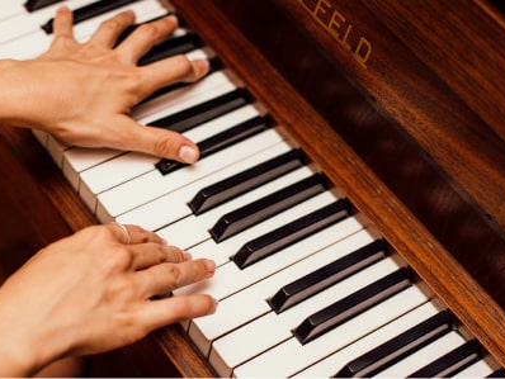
Going straight from the black key at x=326, y=275 to the piano key at x=267, y=285 covers 42 mm.
The piano key at x=267, y=285 lies at roughly 890 mm from the camera.
Pixel x=146, y=197 is at a depth of 919 mm.
From the lens, the black key at x=326, y=275 is about 892 mm away.
Looking through the camera, pixel x=138, y=141 is about 922 mm away.
